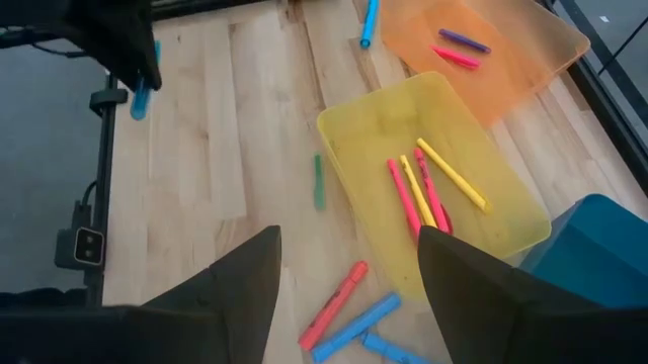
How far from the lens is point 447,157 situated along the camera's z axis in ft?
1.535

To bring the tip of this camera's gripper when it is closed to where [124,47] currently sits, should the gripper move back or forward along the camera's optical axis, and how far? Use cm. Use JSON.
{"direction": "forward", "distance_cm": 11.1}

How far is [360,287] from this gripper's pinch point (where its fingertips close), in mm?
319

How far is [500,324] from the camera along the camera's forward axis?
0.065 metres

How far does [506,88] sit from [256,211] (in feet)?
1.395

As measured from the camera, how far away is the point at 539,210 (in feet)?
1.217

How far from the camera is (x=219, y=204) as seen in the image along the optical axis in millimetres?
459

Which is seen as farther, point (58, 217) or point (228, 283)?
point (58, 217)

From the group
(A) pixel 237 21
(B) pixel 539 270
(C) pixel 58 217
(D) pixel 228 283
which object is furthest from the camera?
(C) pixel 58 217

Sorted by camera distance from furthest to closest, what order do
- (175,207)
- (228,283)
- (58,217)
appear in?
(58,217) → (175,207) → (228,283)

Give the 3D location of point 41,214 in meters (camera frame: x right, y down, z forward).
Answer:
(-1.169, 0.129, 1.354)

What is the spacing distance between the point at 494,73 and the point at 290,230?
406 millimetres

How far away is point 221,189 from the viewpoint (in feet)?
1.534

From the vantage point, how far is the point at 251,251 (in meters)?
0.083

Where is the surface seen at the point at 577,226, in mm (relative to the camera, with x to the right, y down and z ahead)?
(327, 55, 413)

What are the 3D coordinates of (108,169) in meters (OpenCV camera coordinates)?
(-0.319, -0.022, 0.489)

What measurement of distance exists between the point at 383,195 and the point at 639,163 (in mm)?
345

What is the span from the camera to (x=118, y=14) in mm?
198

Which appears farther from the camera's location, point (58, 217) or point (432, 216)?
point (58, 217)

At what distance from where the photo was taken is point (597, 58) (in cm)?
158.2

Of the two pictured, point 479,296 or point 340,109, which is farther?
point 340,109

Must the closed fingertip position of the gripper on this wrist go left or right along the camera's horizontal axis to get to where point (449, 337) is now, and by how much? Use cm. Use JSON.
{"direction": "right", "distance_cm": 2.3}

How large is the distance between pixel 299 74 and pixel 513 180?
354 millimetres

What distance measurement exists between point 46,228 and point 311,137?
1413mm

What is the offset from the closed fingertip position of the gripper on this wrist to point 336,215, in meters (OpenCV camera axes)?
(0.010, 0.024, 0.334)

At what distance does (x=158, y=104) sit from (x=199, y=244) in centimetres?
25.3

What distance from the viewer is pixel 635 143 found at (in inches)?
17.59
